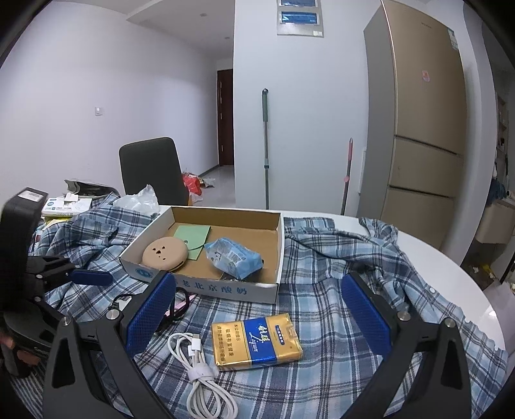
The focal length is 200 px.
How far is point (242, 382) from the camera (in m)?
0.14
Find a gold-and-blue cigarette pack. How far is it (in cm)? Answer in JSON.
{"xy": [261, 341], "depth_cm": 17.2}
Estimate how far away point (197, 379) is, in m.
0.13
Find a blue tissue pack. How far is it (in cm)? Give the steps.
Position in the image: (228, 255)
Edge pixels: (225, 272), (240, 243)
Size in pixels = sqrt((240 - 225)**2 + (272 - 243)**2) = 33 px
True size ~ 4.3 cm
Depth = focal length * true size / size in pixels = 200 * 4.3 / 33 = 26.1 cm
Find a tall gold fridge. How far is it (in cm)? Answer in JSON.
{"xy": [396, 160], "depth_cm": 74.3}
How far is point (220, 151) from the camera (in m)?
4.09
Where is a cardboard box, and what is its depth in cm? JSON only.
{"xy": [260, 230], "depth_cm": 39.4}
